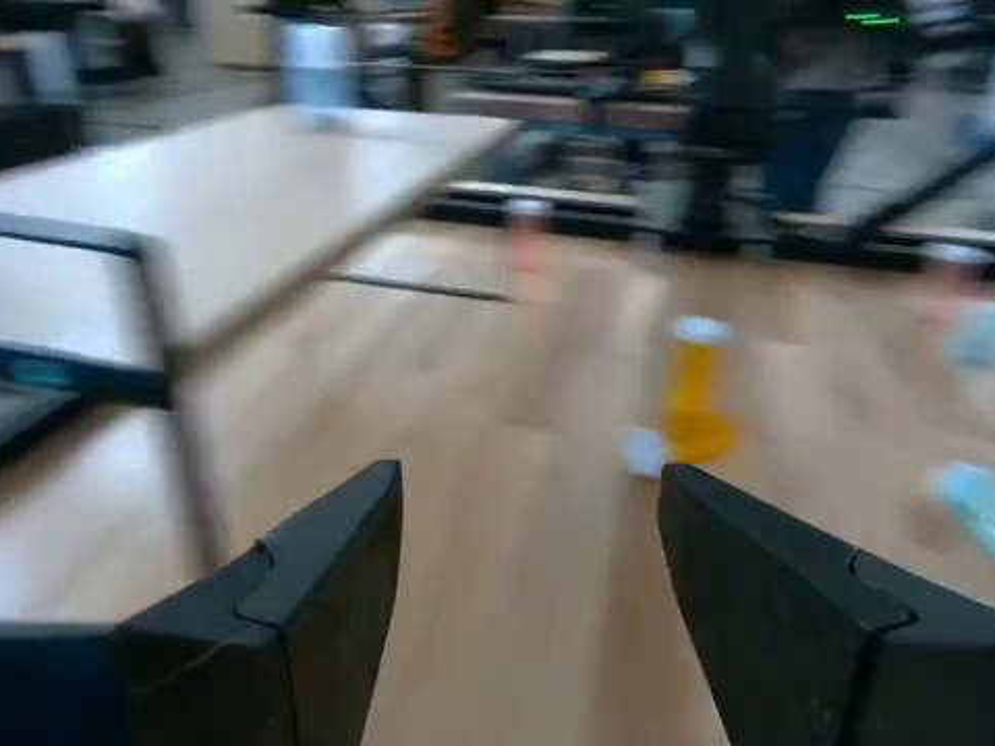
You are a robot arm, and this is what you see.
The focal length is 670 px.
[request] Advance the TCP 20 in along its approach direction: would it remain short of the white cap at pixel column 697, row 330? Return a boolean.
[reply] False
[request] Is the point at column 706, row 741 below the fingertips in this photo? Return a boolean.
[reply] True.
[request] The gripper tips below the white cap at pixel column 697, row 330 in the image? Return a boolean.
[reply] True.
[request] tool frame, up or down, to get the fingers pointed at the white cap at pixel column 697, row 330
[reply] Down.
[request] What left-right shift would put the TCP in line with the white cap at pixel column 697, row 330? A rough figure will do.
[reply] Right by 12 cm.
